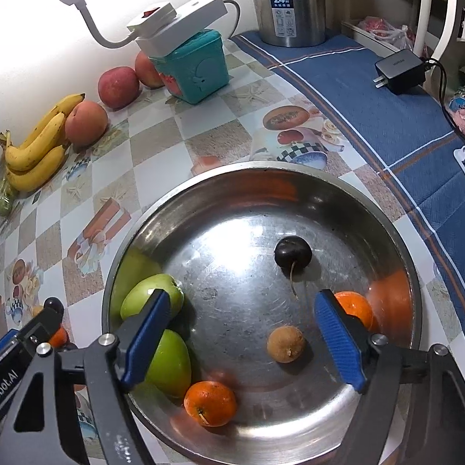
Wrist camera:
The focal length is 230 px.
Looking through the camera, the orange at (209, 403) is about 125 mm away.
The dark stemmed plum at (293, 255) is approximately 26 mm in width.
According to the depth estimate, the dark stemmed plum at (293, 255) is 158 mm from the camera.
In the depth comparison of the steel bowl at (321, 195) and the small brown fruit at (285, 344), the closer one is the small brown fruit.
